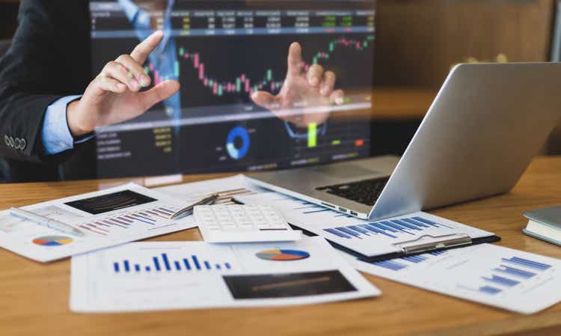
**Question:** The pen @ 45,221 — how wide is it in reality?
**Answer:** 0.010 metres

**Question:** Say the depth of the printed report paper @ 212,275.
Options: 0.977 metres | 0.112 metres | 0.231 metres | 0.475 metres
**Answer:** 0.977 metres

**Question:** Check the length of the printed report paper @ 212,275.
Options: 0.703 metres | 0.300 metres | 0.459 metres
**Answer:** 0.300 metres

**Question:** Find the depth of the pen @ 45,221.
Options: 0.752 metres | 1.120 metres | 0.505 metres
**Answer:** 1.120 metres

